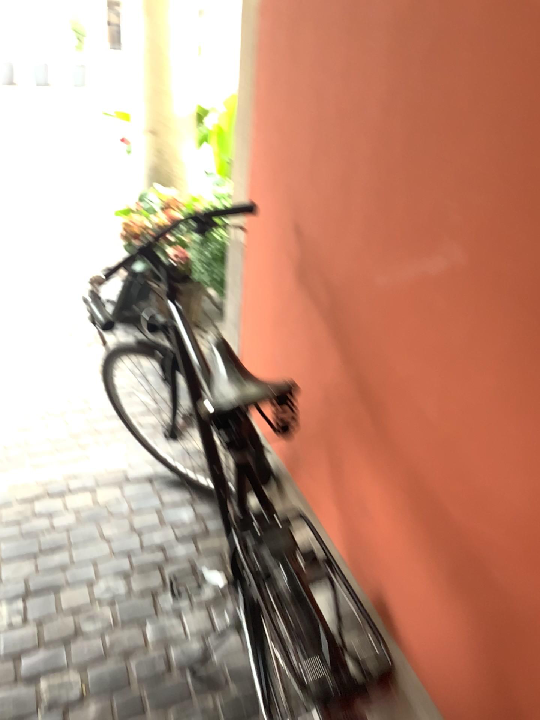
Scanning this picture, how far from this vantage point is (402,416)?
1.22m

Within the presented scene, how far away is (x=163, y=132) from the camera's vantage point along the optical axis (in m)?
3.58

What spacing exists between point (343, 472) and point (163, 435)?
117cm

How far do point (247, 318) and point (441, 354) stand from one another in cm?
109

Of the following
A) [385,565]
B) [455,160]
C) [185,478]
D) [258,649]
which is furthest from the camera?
[185,478]

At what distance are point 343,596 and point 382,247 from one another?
0.67m

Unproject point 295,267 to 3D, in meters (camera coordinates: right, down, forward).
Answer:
(0.07, -0.24, 1.67)

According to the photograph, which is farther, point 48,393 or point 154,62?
point 154,62

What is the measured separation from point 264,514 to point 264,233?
3.24 ft

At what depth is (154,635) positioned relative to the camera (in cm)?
169

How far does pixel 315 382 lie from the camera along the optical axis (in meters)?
1.61

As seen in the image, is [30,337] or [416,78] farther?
[30,337]

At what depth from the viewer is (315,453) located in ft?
5.45

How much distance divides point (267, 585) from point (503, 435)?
1.46 feet

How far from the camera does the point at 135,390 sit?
103 inches

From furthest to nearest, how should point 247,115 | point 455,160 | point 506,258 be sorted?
point 247,115
point 455,160
point 506,258

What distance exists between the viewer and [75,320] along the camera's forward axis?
367 centimetres

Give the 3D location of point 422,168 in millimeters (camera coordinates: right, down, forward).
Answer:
(269, -322, 1059)

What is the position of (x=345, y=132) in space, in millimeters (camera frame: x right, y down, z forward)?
(168, -479, 1312)

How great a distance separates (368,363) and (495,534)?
475 mm

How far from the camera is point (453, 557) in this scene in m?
1.10

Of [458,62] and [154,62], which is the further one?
[154,62]

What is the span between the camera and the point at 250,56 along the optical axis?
1850 millimetres
